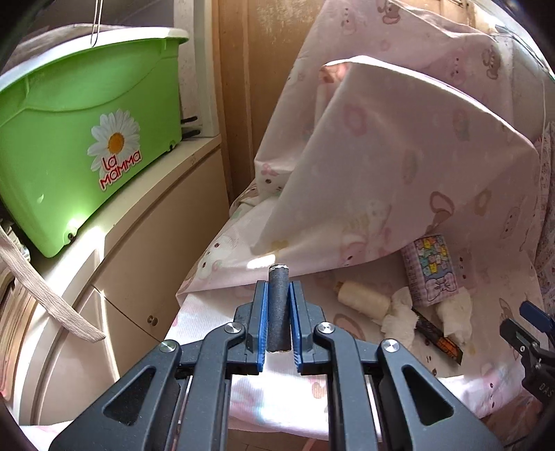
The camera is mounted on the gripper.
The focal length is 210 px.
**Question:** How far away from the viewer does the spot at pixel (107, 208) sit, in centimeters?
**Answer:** The camera is 26.5 centimeters from the spot at pixel (107, 208).

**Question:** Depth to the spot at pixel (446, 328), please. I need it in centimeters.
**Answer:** About 14.0 centimeters from the camera.

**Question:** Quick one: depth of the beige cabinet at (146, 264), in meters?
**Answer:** Roughly 0.324 meters from the viewpoint.

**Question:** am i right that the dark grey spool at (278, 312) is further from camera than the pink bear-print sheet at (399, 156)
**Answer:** No

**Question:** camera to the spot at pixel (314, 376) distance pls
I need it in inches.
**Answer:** I'd say 5.5 inches.

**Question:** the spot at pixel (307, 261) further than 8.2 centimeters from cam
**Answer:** Yes

